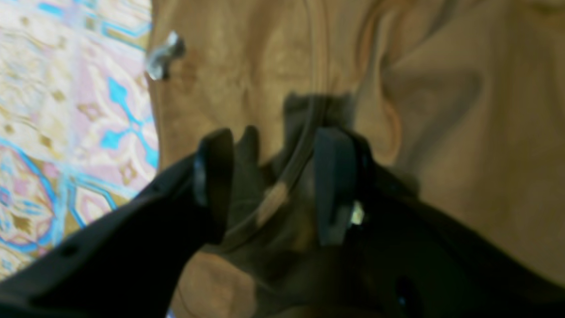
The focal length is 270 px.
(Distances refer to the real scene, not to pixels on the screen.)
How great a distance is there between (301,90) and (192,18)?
76 millimetres

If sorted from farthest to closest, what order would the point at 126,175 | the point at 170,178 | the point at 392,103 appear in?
the point at 126,175 → the point at 392,103 → the point at 170,178

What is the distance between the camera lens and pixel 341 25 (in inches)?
5.74

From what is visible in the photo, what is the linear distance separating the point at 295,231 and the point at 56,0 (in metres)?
0.204

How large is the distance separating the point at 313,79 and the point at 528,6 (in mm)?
111

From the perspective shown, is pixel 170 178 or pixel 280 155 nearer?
pixel 170 178

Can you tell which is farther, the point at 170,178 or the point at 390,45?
the point at 390,45

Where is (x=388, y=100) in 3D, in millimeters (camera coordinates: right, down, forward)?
(54, -30, 139)

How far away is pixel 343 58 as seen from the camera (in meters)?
0.148

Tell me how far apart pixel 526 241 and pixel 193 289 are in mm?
201

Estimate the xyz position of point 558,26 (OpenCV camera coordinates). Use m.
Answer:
(0.140, -0.067, 0.135)

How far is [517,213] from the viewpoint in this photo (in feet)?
0.473

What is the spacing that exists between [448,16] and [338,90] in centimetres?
6.5

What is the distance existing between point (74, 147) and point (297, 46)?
0.537 ft

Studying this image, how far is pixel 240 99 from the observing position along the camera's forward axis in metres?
0.165

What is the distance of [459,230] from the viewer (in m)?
0.063

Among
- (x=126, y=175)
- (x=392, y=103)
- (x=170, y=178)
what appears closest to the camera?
(x=170, y=178)

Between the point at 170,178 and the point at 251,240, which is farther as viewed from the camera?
the point at 251,240

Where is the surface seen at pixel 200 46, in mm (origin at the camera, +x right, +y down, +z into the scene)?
(-48, -66, 159)

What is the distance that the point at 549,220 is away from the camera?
0.143 meters

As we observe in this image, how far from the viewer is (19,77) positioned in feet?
0.590

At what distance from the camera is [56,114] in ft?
0.595

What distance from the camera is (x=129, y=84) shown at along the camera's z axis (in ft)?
0.561
